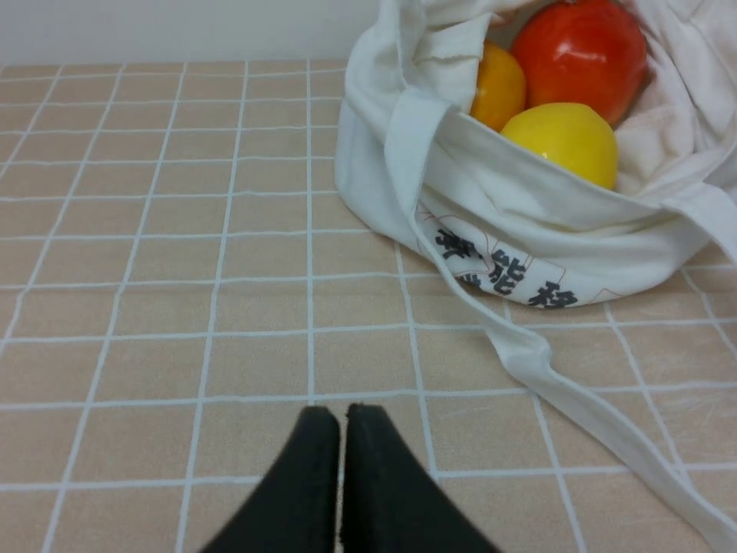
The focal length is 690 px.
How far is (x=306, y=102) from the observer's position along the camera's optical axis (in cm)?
50.9

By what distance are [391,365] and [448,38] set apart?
182mm

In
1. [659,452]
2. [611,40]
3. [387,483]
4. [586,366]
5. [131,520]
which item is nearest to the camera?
[387,483]

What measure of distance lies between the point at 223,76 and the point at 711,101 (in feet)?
1.11

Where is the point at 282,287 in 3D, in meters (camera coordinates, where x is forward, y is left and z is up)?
(0.358, 0.044, -0.006)

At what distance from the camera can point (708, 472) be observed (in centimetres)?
28.5

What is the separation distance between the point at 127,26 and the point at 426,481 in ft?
1.74

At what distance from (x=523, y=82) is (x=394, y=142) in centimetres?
12.0

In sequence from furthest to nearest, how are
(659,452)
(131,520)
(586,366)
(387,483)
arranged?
1. (586,366)
2. (659,452)
3. (131,520)
4. (387,483)

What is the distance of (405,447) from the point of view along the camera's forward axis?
100 millimetres

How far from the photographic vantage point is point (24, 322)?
333 millimetres

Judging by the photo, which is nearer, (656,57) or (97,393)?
(97,393)

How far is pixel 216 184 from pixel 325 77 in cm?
16.2

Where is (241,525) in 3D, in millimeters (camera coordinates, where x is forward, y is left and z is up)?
(78, 14, -28)

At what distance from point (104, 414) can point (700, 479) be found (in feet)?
0.81

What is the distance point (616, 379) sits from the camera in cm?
32.0

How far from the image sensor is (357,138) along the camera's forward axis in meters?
0.38

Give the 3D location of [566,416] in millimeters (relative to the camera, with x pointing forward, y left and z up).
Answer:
(302, -84, -60)

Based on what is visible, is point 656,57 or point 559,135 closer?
point 559,135

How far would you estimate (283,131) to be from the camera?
478 millimetres

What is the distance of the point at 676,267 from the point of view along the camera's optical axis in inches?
13.50

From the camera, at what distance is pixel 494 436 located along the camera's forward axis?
293 millimetres

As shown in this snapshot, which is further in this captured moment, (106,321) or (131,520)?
(106,321)
